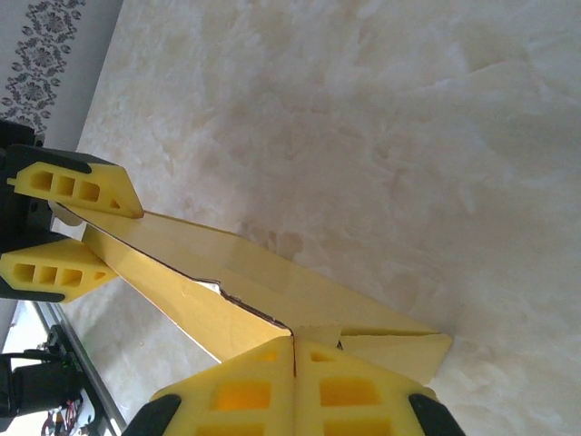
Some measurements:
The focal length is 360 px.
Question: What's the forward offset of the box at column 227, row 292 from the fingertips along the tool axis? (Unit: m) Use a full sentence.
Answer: The remaining forward travel before the fingers are even with the box at column 227, row 292 is 0.034 m.

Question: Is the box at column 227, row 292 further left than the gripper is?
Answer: Yes

